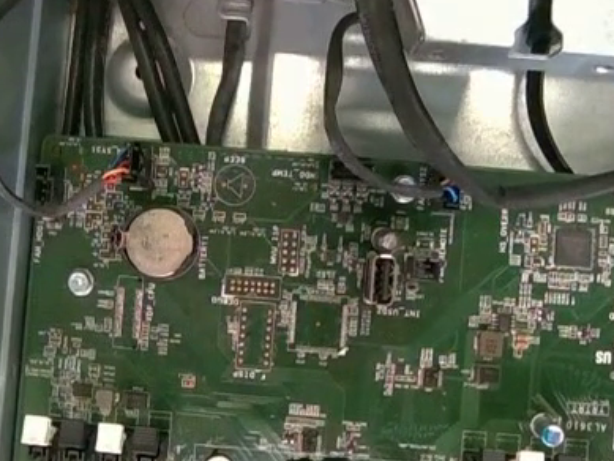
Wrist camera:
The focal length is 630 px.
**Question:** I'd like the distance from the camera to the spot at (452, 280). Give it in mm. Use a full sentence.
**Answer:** Measured from the camera, the spot at (452, 280) is 189 mm away.

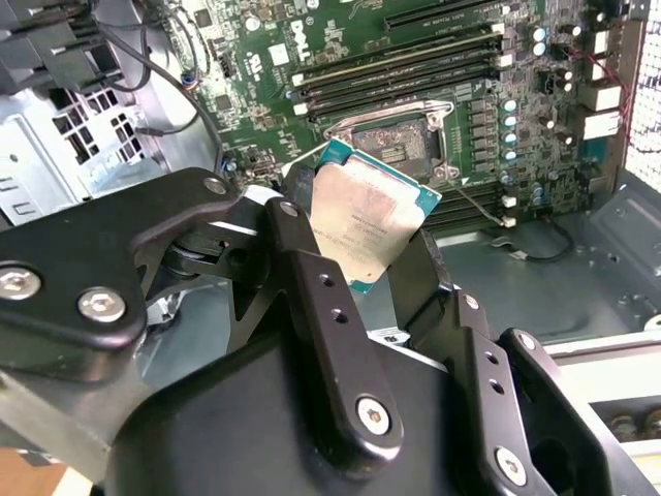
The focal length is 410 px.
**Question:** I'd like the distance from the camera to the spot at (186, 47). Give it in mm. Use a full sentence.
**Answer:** Measured from the camera, the spot at (186, 47) is 297 mm away.

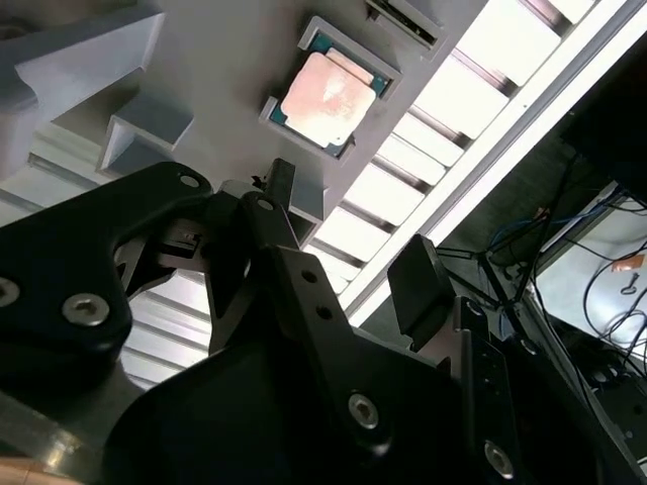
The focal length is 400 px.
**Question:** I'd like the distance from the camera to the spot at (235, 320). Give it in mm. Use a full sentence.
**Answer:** Measured from the camera, the spot at (235, 320) is 98 mm away.

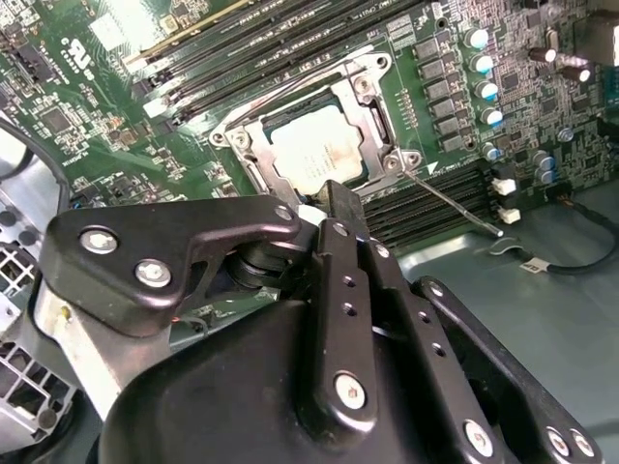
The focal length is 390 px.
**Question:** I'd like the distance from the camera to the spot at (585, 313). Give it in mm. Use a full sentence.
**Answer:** Measured from the camera, the spot at (585, 313) is 174 mm away.

